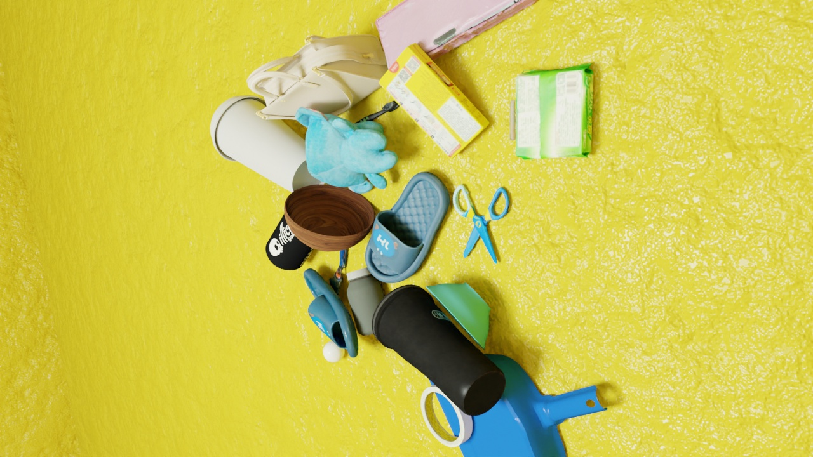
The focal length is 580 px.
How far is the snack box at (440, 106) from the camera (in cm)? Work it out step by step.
Edge pixels: (395, 61), (471, 141)
Actual size across the line of sight ~ 15.3 cm
Size in pixels = sqrt((471 - 395)**2 + (141 - 61)**2) = 110 px
Depth = focal length * actual size / size in pixels = 580 * 15.3 / 110 = 80.7 cm
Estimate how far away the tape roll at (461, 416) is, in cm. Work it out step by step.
Edge pixels: (421, 395), (469, 438)
Actual size across the line of sight ~ 9.7 cm
Size in pixels = sqrt((469 - 421)**2 + (438 - 395)**2) = 64 px
Depth = focal length * actual size / size in pixels = 580 * 9.7 / 64 = 87.9 cm
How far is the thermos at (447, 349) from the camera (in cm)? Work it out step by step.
Edge pixels: (384, 297), (493, 407)
Actual size across the line of sight ~ 22.0 cm
Size in pixels = sqrt((493 - 384)**2 + (407 - 297)**2) = 155 px
Depth = focal length * actual size / size in pixels = 580 * 22.0 / 155 = 82.3 cm
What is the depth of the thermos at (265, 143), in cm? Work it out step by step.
Edge pixels: (228, 98), (320, 184)
Actual size across the line of sight ~ 22.5 cm
Size in pixels = sqrt((320 - 228)**2 + (184 - 98)**2) = 126 px
Depth = focal length * actual size / size in pixels = 580 * 22.5 / 126 = 103.6 cm
